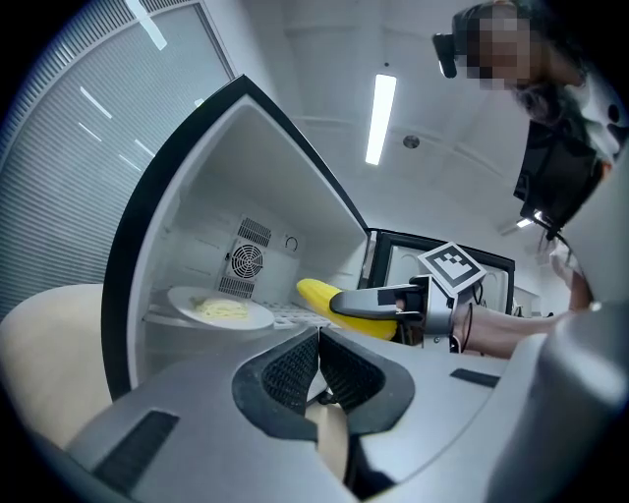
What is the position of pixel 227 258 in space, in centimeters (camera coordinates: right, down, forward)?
(-19.2, 1.5, 29.8)

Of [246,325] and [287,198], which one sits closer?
[246,325]

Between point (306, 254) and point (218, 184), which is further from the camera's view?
point (306, 254)

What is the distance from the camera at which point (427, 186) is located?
2.568 m

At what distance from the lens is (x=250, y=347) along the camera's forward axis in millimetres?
73

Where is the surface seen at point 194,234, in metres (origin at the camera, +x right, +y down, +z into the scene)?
(-0.236, -0.034, 0.242)

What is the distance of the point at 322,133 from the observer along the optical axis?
217.0cm

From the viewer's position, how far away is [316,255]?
43.7 centimetres

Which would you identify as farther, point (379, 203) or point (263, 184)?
point (379, 203)

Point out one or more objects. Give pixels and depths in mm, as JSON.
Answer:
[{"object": "white plate", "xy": [218, 308], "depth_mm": 160}, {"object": "yellow corn cob", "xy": [323, 299], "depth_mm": 189}]

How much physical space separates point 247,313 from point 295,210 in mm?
230

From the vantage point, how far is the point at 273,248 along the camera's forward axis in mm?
396

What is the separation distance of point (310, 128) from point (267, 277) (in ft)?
9.175

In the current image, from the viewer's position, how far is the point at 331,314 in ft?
0.571

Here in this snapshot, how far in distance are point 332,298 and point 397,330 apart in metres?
0.086

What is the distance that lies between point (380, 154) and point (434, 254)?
7.061 feet

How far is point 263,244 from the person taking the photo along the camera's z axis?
371mm

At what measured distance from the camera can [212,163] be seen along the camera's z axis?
197mm
